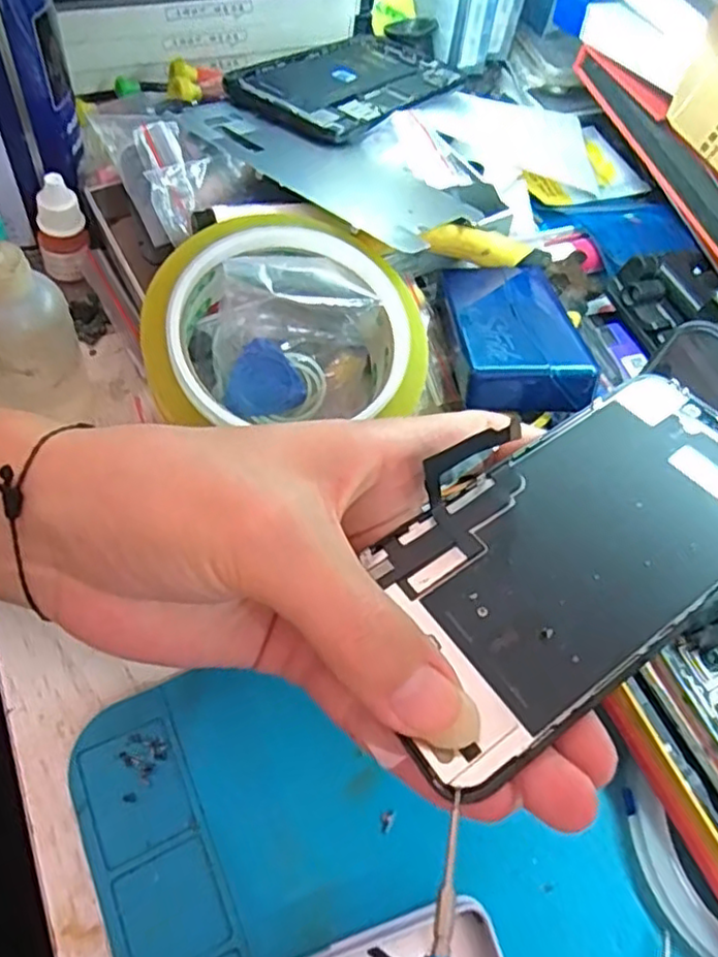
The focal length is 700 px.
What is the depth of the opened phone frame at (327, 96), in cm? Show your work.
Endpoints: (223, 85), (461, 79)
Real size: about 12.7 cm
Size in the image = sqrt((461 - 223)^2 + (85 - 79)^2) = 238 px
Distance from the camera = focal length * real size / size in the image = 700 * 12.7 / 238 = 37.4 cm
